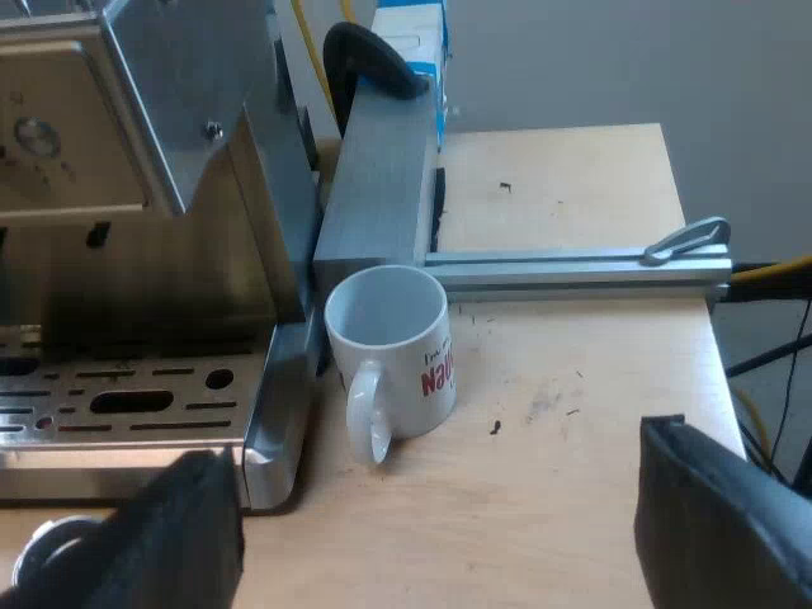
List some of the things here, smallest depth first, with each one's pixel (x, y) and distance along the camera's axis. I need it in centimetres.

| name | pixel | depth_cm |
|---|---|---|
| white mug | [387, 326] | 55.8 |
| silver espresso machine | [225, 331] | 56.2 |
| blue and white box | [418, 29] | 88.0 |

